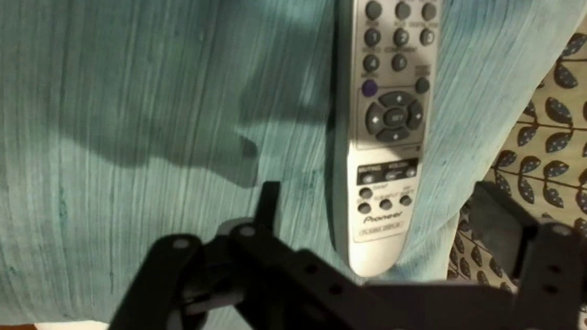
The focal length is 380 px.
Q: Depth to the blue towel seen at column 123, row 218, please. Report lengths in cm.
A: The blue towel seen at column 123, row 218 sits about 17.6 cm away.
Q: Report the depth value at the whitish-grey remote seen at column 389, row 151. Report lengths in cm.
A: About 17.6 cm from the camera.
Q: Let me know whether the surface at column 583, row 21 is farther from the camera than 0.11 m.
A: yep
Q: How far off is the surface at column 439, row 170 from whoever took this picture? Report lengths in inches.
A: About 8.6 in.
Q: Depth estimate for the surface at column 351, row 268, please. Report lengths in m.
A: The camera is 0.196 m from the surface at column 351, row 268.
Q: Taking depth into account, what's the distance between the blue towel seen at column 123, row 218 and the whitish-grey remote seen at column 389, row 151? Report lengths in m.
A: They're about 0.126 m apart.
